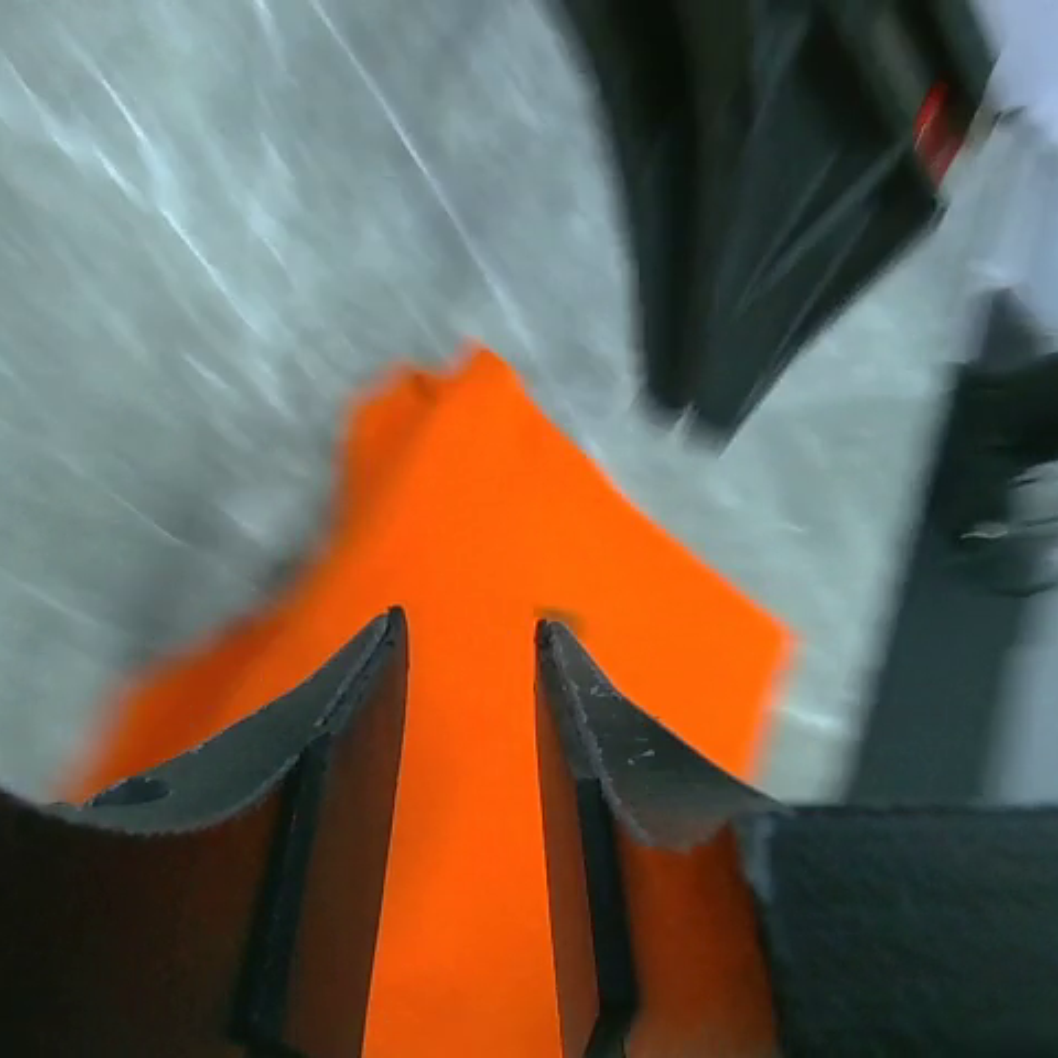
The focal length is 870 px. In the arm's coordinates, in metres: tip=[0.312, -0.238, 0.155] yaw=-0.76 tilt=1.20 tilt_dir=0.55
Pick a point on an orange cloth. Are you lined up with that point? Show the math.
Orange cloth: pixel (479, 523)
Where the gripper would land if it went straight down: (234, 680)
Error right in the image ≈ 0.077 m
Error up in the image ≈ 0.057 m
Image right, in the arm's axes = (cos(yaw), sin(yaw)) = (cos(-0.76), sin(-0.76)) = (0.725, -0.689)
Image up, in the arm's axes = (-sin(yaw), cos(yaw)) = (0.689, 0.725)
Move = error right × image right + error up × image up = 0.077 × (0.725, -0.689) + 0.057 × (0.689, 0.725) = (0.095, -0.012) m
Goal = tip + move = (0.312, -0.238) + (0.095, -0.012) = (0.407, -0.250) m
Distance to move = √(0.095² + (-0.012)²) = 0.096 m
Lined up (within 0.02 m)? 0.096 ≥ 0.02, so no
